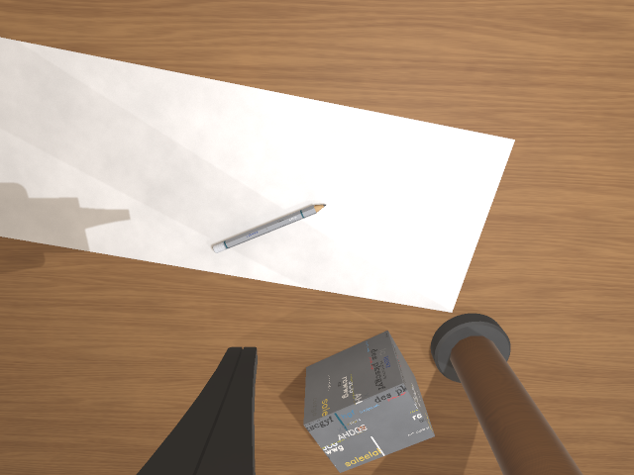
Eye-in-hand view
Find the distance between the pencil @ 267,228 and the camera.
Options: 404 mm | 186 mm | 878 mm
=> 404 mm
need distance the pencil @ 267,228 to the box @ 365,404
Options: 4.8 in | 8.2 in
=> 8.2 in
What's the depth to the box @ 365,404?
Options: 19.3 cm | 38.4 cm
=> 38.4 cm
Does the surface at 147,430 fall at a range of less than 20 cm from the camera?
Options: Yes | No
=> No
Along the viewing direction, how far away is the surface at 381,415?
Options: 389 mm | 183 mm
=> 389 mm
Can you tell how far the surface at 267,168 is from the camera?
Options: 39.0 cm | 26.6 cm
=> 39.0 cm
